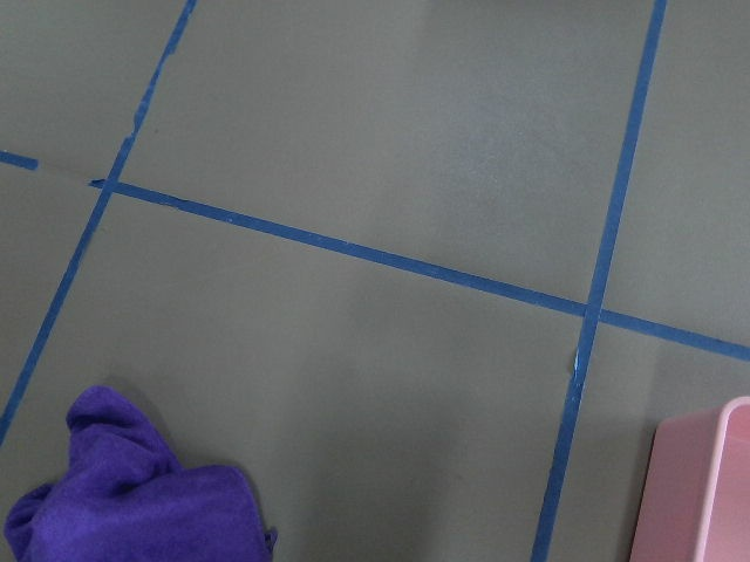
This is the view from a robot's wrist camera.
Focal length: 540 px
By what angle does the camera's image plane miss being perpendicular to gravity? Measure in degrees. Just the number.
15
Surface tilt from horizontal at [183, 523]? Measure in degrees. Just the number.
41
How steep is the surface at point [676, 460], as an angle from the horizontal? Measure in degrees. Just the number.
85
